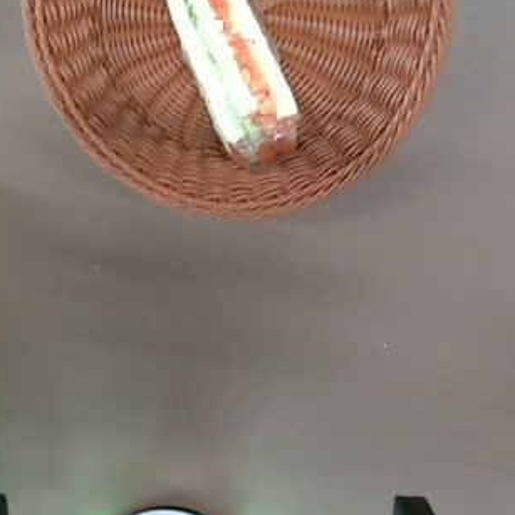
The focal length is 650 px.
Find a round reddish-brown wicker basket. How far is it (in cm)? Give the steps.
Location: (99, 140)
Edges: (31, 51), (445, 51)
Span in the image = 445 - 31 = 414 px
Actual span ~ 29.1 cm
Distance from the camera = focal length * actual span / span in the image = 650 * 29.1 / 414 = 45.7 cm
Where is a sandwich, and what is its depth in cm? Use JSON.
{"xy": [232, 54], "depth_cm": 42.1}
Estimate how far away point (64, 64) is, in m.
0.47
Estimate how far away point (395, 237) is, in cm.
56.8
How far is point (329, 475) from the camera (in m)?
0.69
